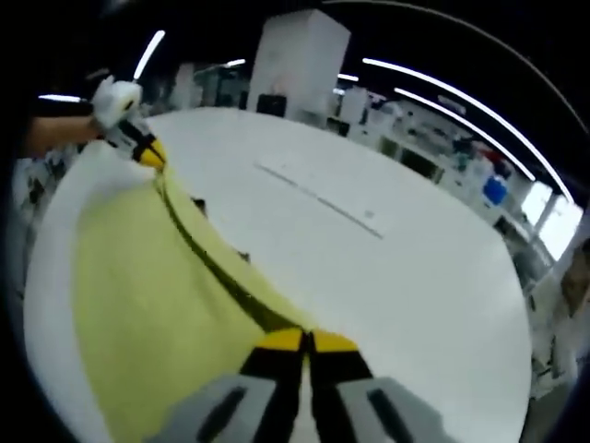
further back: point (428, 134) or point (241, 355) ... Point (428, 134).
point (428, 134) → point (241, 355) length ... 247.4 inches.
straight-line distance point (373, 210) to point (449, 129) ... 257.3 inches.
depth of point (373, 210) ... 12.8 inches.
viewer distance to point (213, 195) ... 10.5 inches.
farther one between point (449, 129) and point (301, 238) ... Point (449, 129).
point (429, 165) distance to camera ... 92.2 inches.
